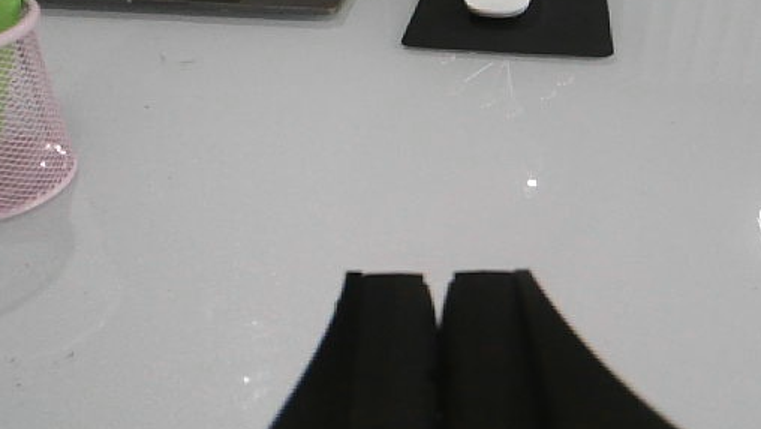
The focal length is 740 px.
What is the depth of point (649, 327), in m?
0.330
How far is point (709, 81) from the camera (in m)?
0.527
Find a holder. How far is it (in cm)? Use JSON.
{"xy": [14, 159], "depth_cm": 39.3}
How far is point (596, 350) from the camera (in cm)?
31.9
